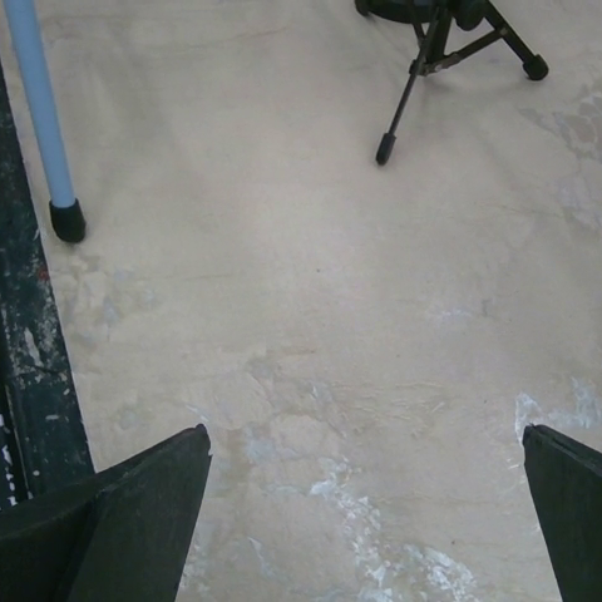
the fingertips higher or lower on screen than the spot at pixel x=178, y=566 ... higher
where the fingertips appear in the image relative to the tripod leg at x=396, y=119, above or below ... below
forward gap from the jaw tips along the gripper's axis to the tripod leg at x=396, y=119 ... 29.2 centimeters
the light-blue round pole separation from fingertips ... 28.6 centimeters
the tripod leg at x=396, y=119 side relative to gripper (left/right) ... right
